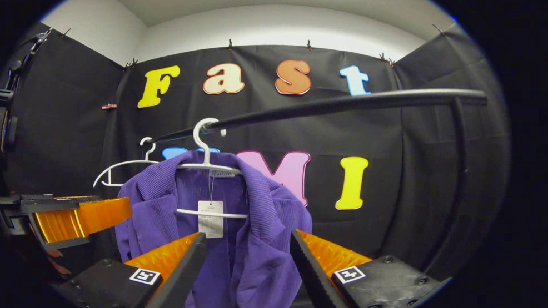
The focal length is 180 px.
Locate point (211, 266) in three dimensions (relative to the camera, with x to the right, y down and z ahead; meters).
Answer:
(-0.114, 0.260, 0.273)

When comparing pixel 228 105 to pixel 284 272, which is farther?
pixel 228 105

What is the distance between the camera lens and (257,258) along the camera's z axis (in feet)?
0.765

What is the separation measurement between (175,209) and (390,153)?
37.69 inches

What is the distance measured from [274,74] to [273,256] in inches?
34.84

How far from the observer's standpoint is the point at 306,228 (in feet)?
0.948

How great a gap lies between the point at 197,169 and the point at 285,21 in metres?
1.822

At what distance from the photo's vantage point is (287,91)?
32.35 inches

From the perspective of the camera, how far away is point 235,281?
0.867 ft

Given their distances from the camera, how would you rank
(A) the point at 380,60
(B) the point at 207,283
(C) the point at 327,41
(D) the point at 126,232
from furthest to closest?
(C) the point at 327,41
(A) the point at 380,60
(B) the point at 207,283
(D) the point at 126,232

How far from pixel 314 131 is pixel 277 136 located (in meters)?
0.175

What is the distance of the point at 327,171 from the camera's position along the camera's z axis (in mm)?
774

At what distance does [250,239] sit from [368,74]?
1.100 metres

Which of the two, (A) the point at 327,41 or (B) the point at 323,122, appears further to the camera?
(A) the point at 327,41

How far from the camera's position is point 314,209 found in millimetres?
755

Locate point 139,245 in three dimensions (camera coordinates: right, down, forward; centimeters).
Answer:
(-22.4, 18.7, 20.3)

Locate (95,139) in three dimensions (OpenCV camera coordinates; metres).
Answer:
(-1.036, -0.097, 0.639)

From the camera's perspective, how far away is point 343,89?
827mm

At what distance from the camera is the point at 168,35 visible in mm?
1208

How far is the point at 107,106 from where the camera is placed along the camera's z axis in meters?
0.699

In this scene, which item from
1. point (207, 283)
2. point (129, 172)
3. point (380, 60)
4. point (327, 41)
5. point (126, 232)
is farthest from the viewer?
point (327, 41)

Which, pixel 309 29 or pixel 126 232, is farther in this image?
pixel 309 29

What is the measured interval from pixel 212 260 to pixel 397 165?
946mm
